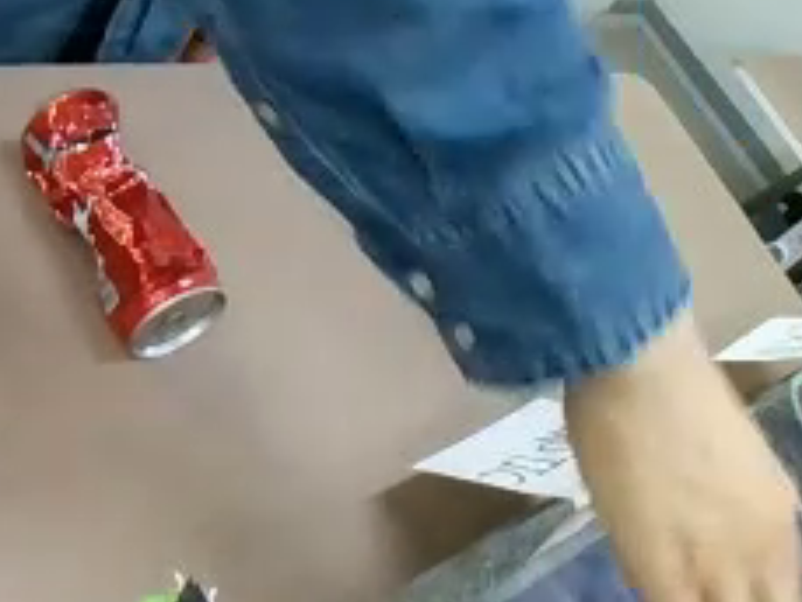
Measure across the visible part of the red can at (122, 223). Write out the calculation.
True size ~ 13.9 cm
Opposite edges: (54, 98), (188, 344)
Apparent size = sqrt((188 - 54)**2 + (344 - 98)**2) = 280 px
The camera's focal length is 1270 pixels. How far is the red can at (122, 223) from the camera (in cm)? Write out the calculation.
Distance from the camera = focal length * true size / apparent size = 1270 * 13.9 / 280 = 63.0 cm
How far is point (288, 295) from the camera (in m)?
0.693
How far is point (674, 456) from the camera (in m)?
0.469
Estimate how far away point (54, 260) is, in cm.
59.5
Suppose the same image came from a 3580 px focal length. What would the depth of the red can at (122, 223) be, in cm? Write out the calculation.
Distance from the camera = focal length * true size / apparent size = 3580 * 13.9 / 280 = 177.7 cm
